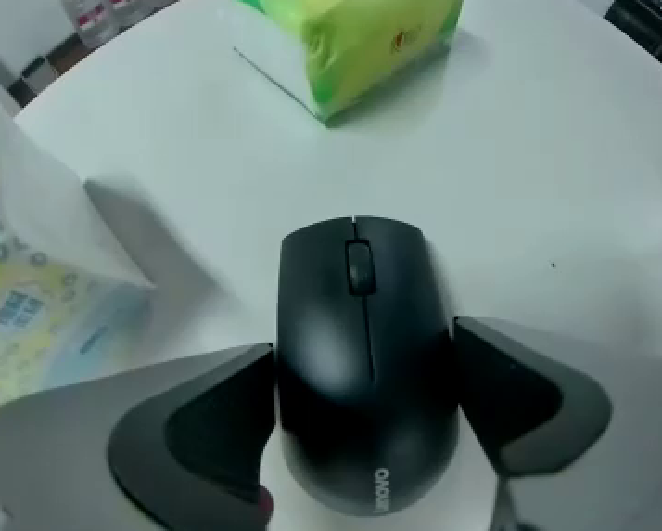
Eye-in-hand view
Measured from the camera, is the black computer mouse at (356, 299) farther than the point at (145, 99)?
No
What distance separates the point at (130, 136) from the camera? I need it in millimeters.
~139 millimeters
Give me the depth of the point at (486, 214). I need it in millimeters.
~128 millimeters
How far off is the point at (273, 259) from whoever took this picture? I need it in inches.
~4.9 inches
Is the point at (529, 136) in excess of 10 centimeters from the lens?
Yes
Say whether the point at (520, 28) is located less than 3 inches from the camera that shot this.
No
